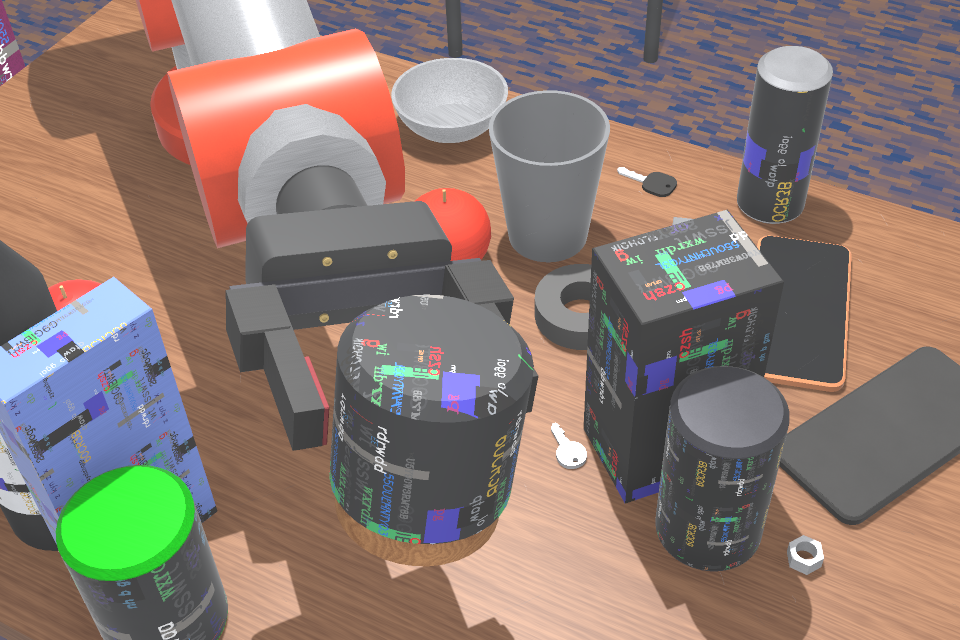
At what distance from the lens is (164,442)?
72.2 centimetres

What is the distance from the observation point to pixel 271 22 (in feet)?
2.395

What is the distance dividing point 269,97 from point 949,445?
48.5 cm

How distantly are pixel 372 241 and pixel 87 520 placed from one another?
21.8 centimetres

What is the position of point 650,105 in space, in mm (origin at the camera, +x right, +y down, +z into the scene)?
(316, -398, 2293)

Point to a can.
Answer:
(142, 557)

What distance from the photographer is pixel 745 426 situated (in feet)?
2.221

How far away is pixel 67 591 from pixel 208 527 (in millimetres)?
92

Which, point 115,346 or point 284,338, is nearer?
point 284,338

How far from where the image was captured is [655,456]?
764 millimetres

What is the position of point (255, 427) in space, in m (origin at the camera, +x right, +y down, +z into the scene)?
(-0.153, 0.073, 0.843)

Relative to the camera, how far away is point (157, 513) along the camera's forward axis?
26.14 inches

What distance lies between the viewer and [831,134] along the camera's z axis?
221.9 cm

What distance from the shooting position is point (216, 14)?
73.6 centimetres

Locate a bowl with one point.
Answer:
(449, 98)

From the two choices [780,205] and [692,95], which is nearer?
[780,205]

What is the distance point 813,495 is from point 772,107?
283 mm

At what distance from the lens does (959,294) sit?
35.78 inches

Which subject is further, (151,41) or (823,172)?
(823,172)
